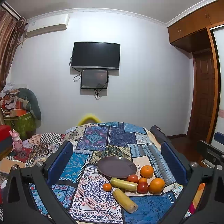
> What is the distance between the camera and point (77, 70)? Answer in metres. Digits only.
1.48
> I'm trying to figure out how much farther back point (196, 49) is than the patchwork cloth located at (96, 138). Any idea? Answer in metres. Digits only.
0.65
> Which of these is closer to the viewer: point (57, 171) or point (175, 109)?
point (57, 171)
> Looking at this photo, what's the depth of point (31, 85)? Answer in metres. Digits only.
1.37
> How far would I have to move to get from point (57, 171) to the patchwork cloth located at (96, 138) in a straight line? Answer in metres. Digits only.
0.69
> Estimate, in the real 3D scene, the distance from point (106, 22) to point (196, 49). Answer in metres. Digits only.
1.90
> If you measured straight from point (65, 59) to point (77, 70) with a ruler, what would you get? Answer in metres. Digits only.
0.29
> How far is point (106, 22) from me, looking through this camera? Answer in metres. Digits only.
1.36
